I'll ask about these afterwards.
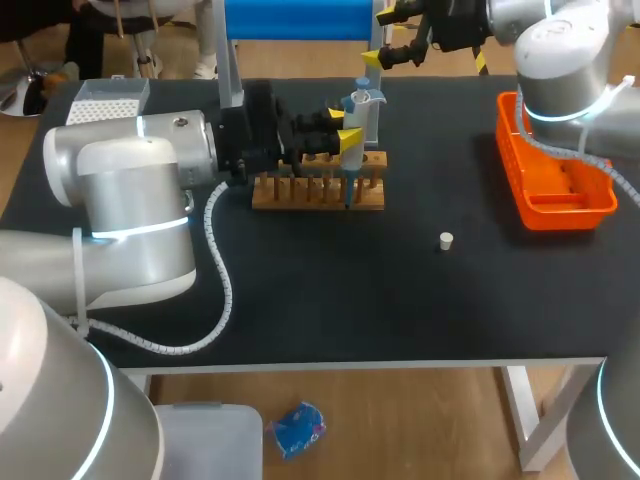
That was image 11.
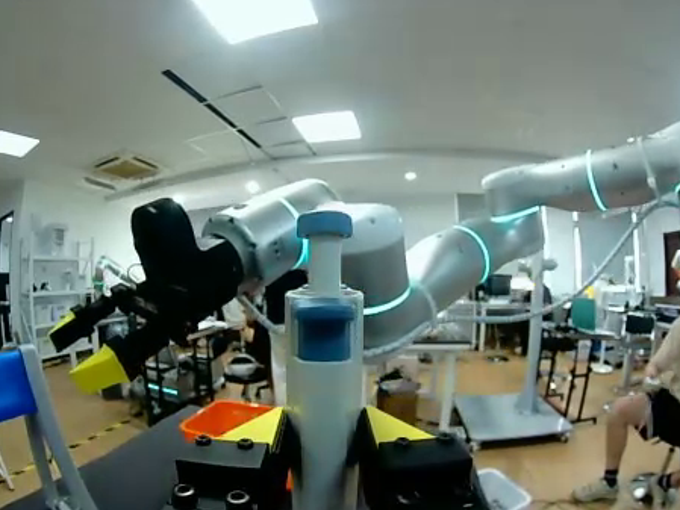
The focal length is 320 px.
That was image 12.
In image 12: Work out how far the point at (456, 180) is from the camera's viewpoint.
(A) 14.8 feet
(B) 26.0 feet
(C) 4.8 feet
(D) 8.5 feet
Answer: A
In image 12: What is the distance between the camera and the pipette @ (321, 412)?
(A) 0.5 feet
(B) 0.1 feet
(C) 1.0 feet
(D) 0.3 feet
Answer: D
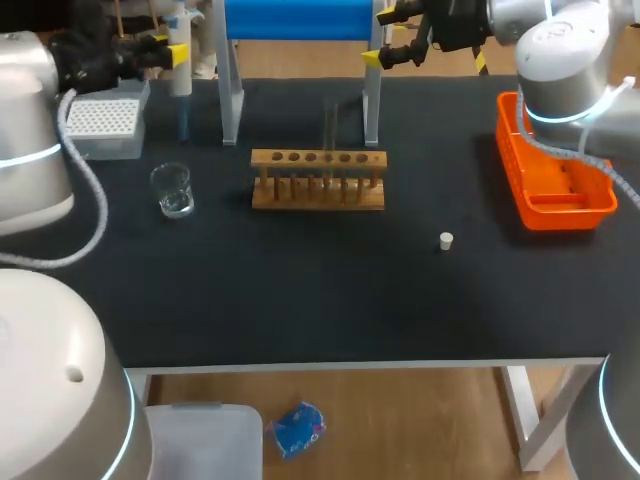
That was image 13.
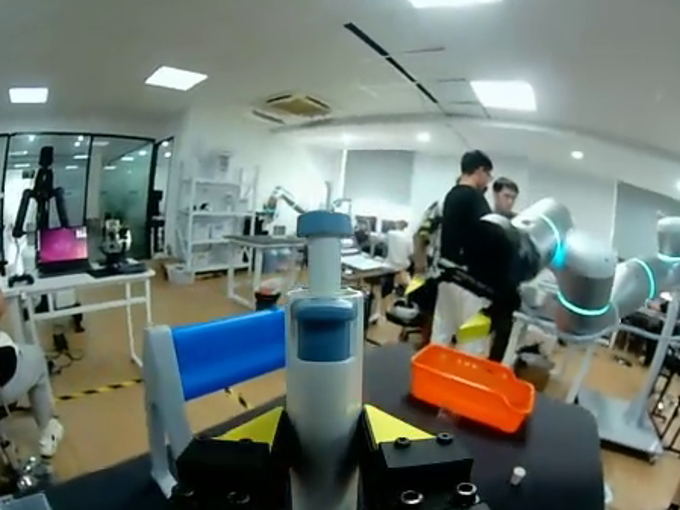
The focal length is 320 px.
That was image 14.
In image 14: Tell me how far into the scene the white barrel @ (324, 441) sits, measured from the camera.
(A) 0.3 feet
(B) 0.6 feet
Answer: A
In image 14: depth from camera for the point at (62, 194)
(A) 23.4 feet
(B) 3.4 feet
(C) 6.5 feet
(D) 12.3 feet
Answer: C
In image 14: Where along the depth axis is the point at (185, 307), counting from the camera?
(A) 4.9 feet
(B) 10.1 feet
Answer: B
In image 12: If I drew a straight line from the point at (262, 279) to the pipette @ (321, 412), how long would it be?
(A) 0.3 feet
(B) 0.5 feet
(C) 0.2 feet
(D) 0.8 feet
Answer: D
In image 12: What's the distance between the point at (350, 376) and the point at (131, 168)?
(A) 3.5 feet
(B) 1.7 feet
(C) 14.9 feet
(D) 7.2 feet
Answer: C
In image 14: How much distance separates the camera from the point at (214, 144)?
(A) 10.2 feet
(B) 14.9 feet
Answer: B
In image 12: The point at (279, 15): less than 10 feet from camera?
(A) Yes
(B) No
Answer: A
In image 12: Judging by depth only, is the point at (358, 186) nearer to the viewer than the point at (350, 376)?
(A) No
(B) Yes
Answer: A
